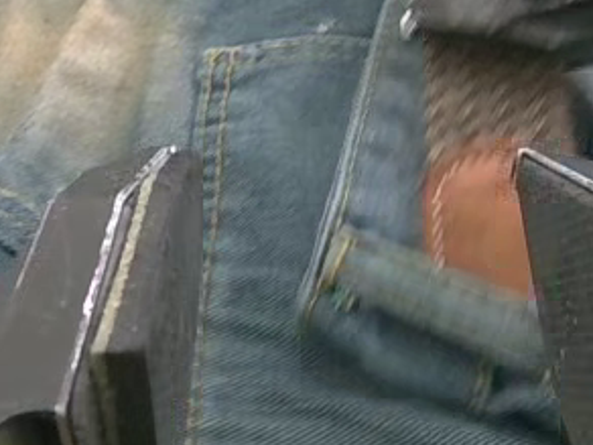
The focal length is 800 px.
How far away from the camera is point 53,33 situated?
0.807 feet

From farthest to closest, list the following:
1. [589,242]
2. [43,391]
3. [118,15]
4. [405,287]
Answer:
1. [118,15]
2. [405,287]
3. [589,242]
4. [43,391]

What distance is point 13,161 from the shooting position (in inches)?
8.80

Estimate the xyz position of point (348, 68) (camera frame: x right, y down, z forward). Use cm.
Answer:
(1.4, -4.3, 22.2)

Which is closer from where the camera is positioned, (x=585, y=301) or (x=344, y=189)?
(x=585, y=301)

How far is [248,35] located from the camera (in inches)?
9.21

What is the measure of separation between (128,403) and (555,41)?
13.6 cm

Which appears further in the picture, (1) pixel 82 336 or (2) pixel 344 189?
(2) pixel 344 189

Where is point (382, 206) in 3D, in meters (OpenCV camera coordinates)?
(0.019, -0.004, 0.179)

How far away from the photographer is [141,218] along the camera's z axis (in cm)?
7.4

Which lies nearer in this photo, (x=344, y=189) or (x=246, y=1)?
(x=344, y=189)

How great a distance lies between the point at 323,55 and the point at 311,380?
0.309ft

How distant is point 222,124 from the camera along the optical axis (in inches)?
8.39

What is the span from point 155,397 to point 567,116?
143mm

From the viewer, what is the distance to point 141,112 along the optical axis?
0.223 meters

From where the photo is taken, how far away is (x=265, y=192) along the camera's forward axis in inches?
7.98

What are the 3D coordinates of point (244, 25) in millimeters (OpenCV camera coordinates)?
(-16, -59, 238)

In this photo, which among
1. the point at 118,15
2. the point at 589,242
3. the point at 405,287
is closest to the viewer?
the point at 589,242

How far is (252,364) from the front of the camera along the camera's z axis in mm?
180

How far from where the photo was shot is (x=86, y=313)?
2.49 inches

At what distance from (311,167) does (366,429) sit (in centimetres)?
6.7

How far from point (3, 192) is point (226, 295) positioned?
7.2cm
